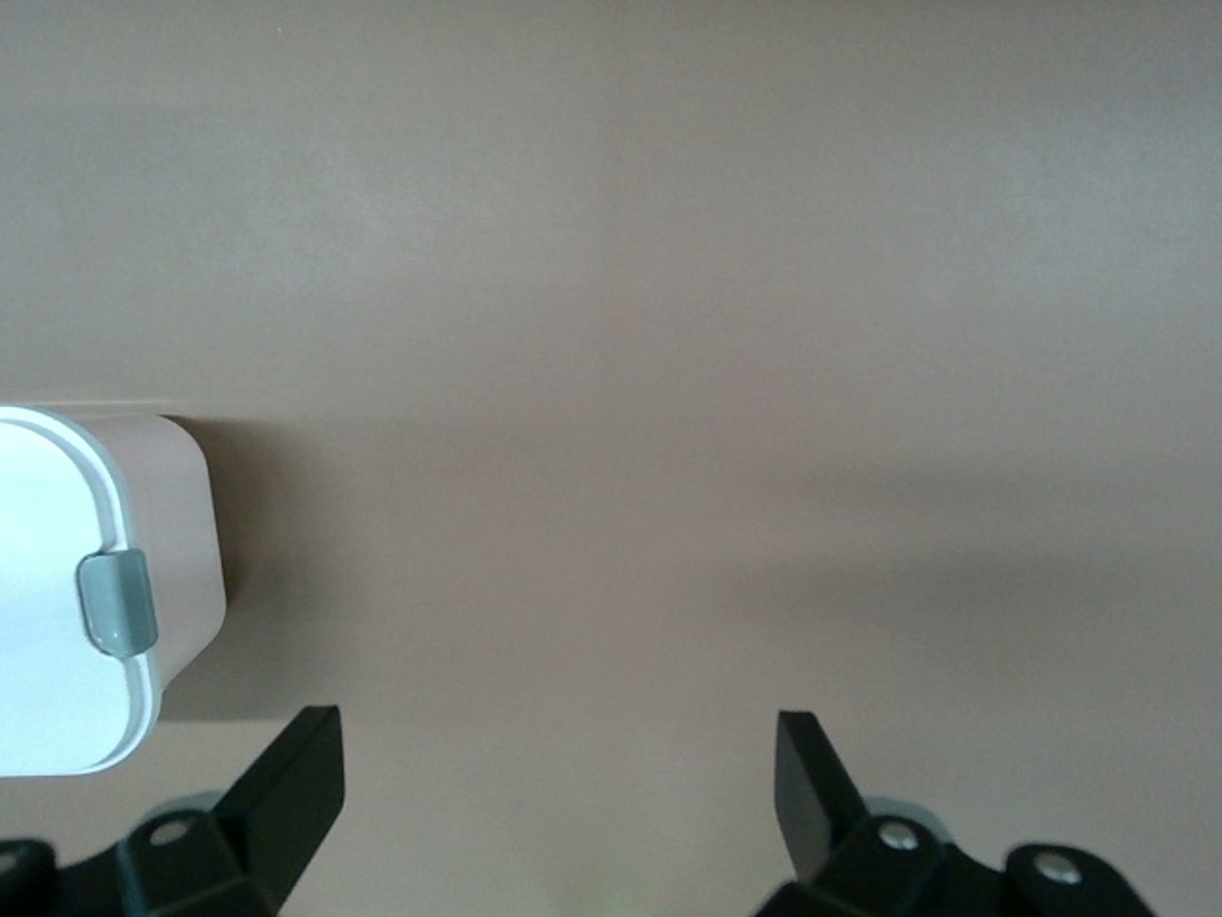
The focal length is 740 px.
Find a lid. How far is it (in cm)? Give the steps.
Pixel: (79, 625)
Opposite edges: (80, 428), (80, 772)
Size in the image = 772 - 428 = 344 px
Actual size ~ 22.0 cm
Distance from the camera = focal length * actual size / size in the image = 740 * 22.0 / 344 = 47.3 cm
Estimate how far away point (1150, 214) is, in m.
0.520
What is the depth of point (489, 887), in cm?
65.4
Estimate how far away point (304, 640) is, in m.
0.609
